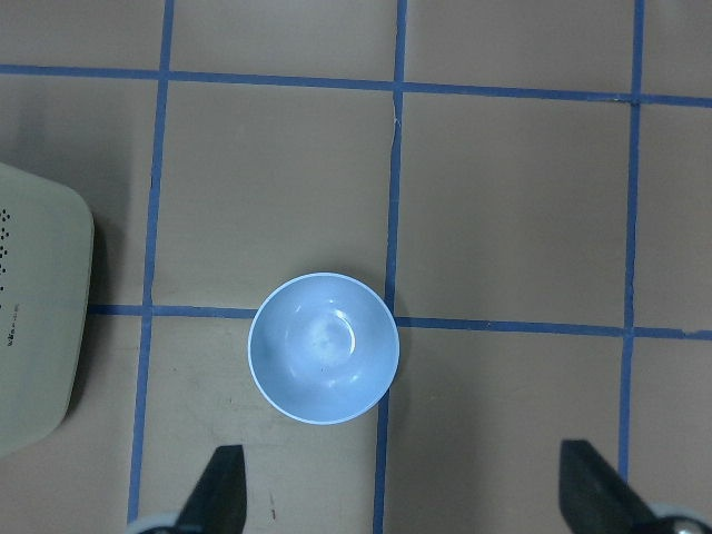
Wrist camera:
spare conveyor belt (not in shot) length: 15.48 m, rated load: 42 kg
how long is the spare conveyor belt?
15.48 m
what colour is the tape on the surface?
The tape is blue.
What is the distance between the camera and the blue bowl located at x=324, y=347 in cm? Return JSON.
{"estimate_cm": 50.5}
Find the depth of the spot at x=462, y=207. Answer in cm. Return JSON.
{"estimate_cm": 51.2}
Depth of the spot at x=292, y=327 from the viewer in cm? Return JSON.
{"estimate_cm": 50.1}
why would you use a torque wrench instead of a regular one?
A torque wrench lets you tighten a fastener to a set torque, so you don't over- or under-tighten it.
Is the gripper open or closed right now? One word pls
Open
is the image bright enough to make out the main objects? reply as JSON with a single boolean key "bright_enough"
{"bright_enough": true}
